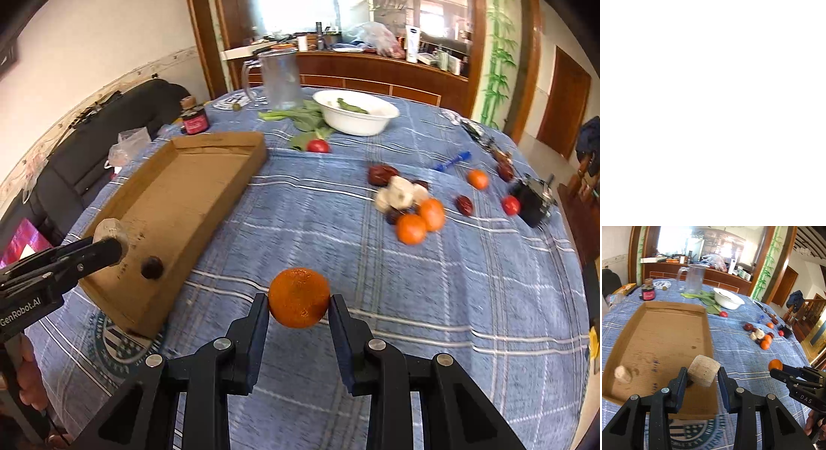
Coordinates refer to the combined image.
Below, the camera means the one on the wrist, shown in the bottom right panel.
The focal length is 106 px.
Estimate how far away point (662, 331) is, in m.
0.268
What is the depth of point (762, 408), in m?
0.061
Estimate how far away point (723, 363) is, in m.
0.239
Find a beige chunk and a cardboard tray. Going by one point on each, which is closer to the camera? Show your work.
Beige chunk: at (703, 371), depth ≈ 10.8 cm
Cardboard tray: at (662, 331), depth ≈ 26.7 cm
Comparison: 10.8 < 26.7
Closer to the camera: beige chunk
